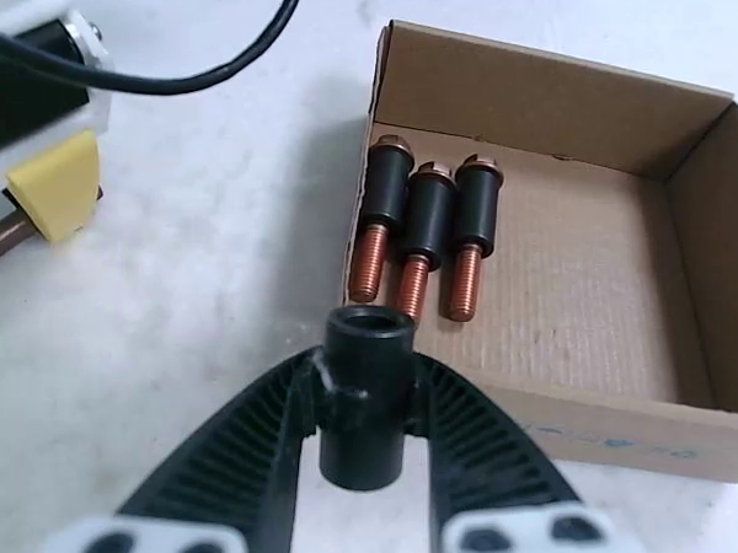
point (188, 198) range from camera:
21.6 cm
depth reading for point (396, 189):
21.0 cm
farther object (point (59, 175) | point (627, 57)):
Point (627, 57)
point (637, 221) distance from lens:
23.9 cm
